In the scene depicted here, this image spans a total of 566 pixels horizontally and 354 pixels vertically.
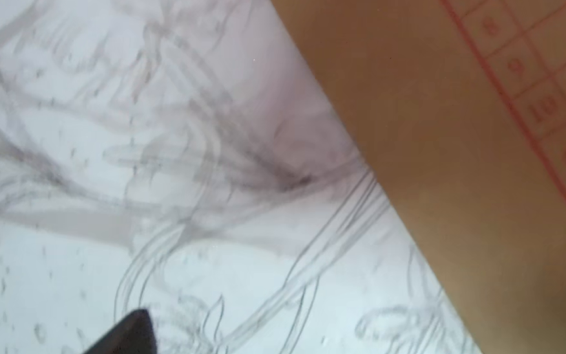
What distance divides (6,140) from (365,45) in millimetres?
136

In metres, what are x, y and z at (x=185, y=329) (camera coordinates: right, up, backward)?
(-0.028, -0.043, -0.156)

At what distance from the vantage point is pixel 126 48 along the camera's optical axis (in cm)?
13.7

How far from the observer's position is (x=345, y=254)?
12.0 cm

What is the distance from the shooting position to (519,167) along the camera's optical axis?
0.09 meters

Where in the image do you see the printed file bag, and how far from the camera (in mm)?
(497,41), 85 mm

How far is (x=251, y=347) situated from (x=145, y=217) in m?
0.05

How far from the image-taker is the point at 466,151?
9.6 cm

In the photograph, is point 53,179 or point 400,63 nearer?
point 400,63

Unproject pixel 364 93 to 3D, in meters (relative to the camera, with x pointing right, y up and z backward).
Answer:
(0.020, 0.019, -0.105)

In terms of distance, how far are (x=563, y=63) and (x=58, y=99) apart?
15.1 cm

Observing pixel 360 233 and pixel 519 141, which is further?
pixel 360 233

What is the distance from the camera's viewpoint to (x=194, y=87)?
0.424ft

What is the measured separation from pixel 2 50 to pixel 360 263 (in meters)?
0.14

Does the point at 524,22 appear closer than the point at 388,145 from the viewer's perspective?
Yes

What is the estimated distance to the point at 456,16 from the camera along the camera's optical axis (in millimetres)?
88

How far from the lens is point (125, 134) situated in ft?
0.48

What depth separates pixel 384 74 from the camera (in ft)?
0.33
